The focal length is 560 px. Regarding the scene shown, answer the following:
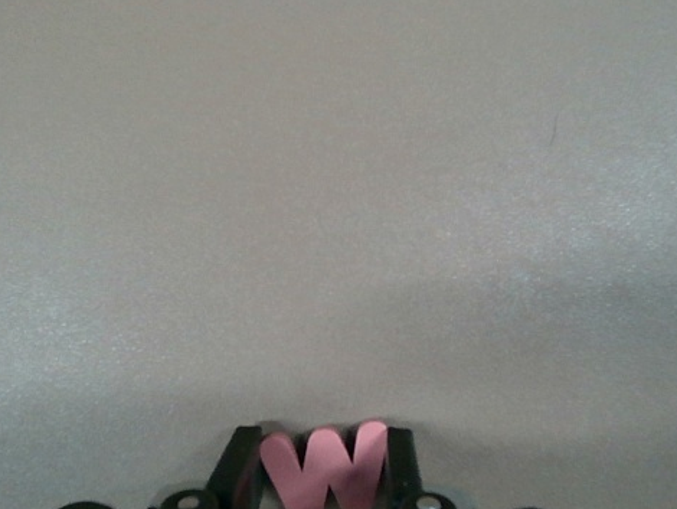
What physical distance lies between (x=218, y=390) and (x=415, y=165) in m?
0.089

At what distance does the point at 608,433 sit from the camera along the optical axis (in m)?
0.159

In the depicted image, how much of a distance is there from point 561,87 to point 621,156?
0.029 m

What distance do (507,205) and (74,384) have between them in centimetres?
13.8

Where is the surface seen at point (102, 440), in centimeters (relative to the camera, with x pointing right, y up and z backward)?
(-6.7, -5.3, -16.0)

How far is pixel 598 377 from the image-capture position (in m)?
0.162

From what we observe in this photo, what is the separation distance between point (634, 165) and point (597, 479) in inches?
3.77

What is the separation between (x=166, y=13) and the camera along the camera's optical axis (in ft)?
0.586

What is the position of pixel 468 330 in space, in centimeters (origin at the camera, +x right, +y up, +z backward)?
(3.9, -2.3, -16.4)

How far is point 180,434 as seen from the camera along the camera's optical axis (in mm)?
160

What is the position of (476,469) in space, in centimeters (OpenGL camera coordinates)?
(4.0, -6.2, -15.8)

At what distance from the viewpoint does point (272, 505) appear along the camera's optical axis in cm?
15.7

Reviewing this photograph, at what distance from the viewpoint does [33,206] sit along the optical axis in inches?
6.68

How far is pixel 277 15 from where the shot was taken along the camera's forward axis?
0.178m

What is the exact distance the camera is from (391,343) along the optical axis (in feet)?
0.536

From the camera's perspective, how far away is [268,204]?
170mm

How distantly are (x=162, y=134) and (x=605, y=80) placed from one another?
14.0 cm

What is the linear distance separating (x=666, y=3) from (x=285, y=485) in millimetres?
190
